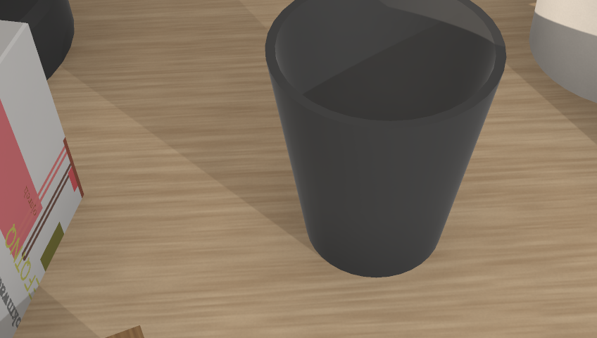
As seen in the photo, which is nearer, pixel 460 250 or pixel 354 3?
pixel 354 3

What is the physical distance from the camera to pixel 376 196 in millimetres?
247

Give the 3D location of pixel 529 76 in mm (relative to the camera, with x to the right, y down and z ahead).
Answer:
(100, -40, 358)

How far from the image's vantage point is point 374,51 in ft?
0.930

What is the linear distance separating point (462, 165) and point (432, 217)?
0.022 meters

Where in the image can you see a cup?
(388, 74)

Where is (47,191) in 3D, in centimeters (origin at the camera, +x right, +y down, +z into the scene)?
(-8.7, 0.8, 28.6)

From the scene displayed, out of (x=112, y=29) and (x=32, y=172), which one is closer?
(x=32, y=172)

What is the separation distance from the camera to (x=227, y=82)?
0.361 metres

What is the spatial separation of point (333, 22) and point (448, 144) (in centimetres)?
6.5

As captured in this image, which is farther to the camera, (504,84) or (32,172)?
(504,84)

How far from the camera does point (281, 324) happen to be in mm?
276

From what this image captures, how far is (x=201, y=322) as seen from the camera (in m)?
0.278

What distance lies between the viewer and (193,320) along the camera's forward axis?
0.913 feet

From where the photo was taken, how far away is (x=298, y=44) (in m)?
0.266

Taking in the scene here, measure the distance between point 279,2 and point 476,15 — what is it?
0.163 m

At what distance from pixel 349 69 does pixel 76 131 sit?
125 millimetres

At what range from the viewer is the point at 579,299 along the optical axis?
0.919ft
